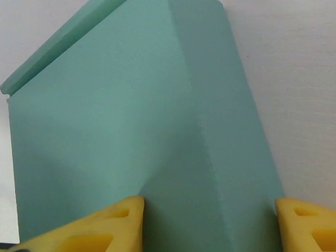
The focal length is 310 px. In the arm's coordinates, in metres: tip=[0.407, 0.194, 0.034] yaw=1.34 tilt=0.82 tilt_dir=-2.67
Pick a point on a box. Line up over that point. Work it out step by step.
Box: pixel (135, 112)
Going straight down, the gripper lands at: (211, 213)
Offset right in the image ≈ -0.014 m
Offset up in the image ≈ 0.030 m
Image right, in the arm's axes = (cos(yaw), sin(yaw)) = (cos(1.34), sin(1.34)) = (0.229, 0.973)
Image up, in the arm's axes = (-sin(yaw), cos(yaw)) = (-0.973, 0.229)
Move = offset right · image right + offset up · image up = -0.014 · (0.229, 0.973) + 0.030 · (-0.973, 0.229) = (-0.032, -0.007) m
Goal = tip + move = (0.407, 0.194) + (-0.032, -0.007) = (0.375, 0.187) m
Length of the move = √((-0.032)² + (-0.007)²) = 0.033 m
Already lined up (within 0.02 m)? 0.033 ≥ 0.02, so no
